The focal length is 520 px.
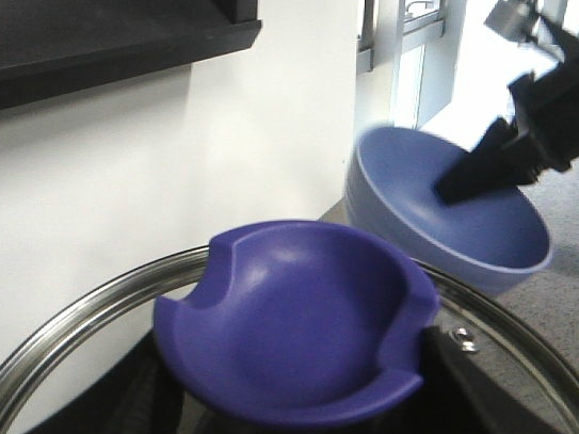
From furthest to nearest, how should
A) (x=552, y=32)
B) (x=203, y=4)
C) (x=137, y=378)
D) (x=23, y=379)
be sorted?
(x=203, y=4)
(x=552, y=32)
(x=23, y=379)
(x=137, y=378)

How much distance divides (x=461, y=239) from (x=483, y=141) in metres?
0.075

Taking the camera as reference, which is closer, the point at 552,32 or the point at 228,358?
the point at 228,358

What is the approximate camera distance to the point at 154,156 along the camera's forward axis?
471mm

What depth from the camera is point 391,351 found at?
10.6cm

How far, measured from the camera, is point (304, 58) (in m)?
0.653

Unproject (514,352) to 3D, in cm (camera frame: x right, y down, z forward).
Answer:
(7.5, 4.5, 17.7)

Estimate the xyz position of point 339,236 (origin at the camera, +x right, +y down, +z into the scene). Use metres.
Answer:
(0.013, 0.005, 0.137)

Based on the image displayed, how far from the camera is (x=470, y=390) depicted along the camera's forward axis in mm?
93

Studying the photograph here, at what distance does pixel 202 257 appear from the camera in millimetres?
198

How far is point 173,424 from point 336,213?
2.360ft

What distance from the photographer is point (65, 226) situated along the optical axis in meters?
0.406

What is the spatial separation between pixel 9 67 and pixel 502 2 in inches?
12.54

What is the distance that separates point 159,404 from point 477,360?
61 millimetres

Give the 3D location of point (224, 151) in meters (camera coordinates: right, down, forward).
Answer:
(-0.069, -0.069, 0.559)

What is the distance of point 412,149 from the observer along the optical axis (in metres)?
0.413

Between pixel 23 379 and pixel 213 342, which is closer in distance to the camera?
pixel 213 342

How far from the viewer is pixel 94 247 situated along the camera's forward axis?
0.436 meters

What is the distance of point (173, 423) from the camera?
0.116m

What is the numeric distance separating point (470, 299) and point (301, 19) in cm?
50.1

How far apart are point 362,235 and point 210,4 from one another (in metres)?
0.333

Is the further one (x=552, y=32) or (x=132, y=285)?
(x=552, y=32)

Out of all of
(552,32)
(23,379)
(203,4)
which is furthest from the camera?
(203,4)
